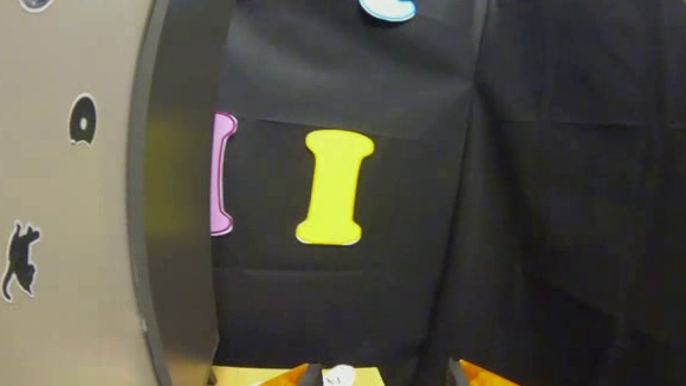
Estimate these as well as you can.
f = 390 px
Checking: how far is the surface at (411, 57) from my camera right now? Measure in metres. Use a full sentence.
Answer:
The camera sees the surface at (411, 57) at a depth of 0.916 metres.
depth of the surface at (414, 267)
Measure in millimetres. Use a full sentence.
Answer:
Measured from the camera, the surface at (414, 267) is 1030 millimetres away.
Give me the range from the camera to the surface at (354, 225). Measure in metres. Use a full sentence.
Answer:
From where the picture was taken, the surface at (354, 225) is about 0.961 metres away.
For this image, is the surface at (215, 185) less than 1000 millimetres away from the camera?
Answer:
Yes.
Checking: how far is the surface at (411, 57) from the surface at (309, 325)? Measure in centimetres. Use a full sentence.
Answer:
The Euclidean distance from the surface at (411, 57) to the surface at (309, 325) measures 85.7 centimetres.
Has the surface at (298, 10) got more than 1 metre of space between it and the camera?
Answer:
No.
